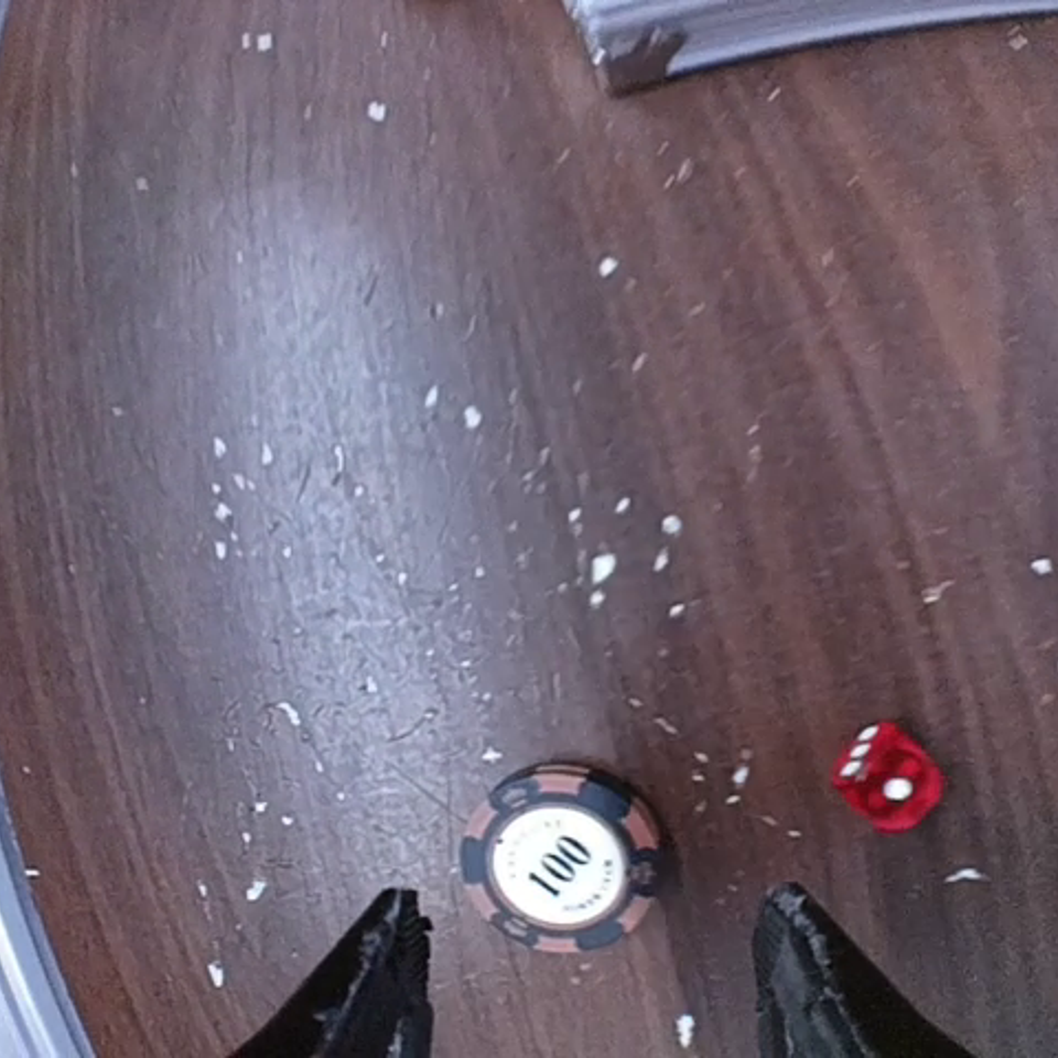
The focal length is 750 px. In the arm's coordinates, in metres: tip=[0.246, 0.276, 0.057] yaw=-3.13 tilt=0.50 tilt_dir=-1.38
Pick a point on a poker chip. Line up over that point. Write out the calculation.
Poker chip: pixel (560, 847)
Going straight down, the gripper lands at: (613, 825)
Error right in the picture: about -0.011 m
Error up in the picture: about -0.005 m
Picture right, in the arm's axes = (cos(yaw), sin(yaw)) = (cos(-3.13), sin(-3.13)) = (-1.000, -0.012)
Picture up, in the arm's axes = (-sin(yaw), cos(yaw)) = (0.012, -1.000)
Move = error right * picture right + error up * picture up = -0.011 * (-1.000, -0.012) + (-0.005) * (0.012, -1.000) = (0.011, 0.005) m
Goal = tip + move = (0.246, 0.276) + (0.011, 0.005) = (0.257, 0.281) m
Distance to move = sqrt(0.011^2 + 0.005^2) = 0.012 m
Already lined up (within 0.02 m)? 0.012 < 0.02, so yes
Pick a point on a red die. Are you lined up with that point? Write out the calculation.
Red die: pixel (889, 781)
Going straight down, the gripper lands at: (613, 825)
Error right in the picture: about 0.050 m
Error up in the picture: about 0.009 m
Picture right, in the arm's axes = (cos(yaw), sin(yaw)) = (cos(-3.13), sin(-3.13)) = (-1.000, -0.012)
Picture up, in the arm's axes = (-sin(yaw), cos(yaw)) = (0.012, -1.000)
Move = error right * picture right + error up * picture up = 0.050 * (-1.000, -0.012) + 0.009 * (0.012, -1.000) = (-0.050, -0.010) m
Goal = tip + move = (0.246, 0.276) + (-0.050, -0.010) = (0.196, 0.266) m
Distance to move = sqrt((-0.050)^2 + (-0.010)^2) = 0.051 m
Lined up (within 0.02 m)? 0.051 >= 0.02, so no
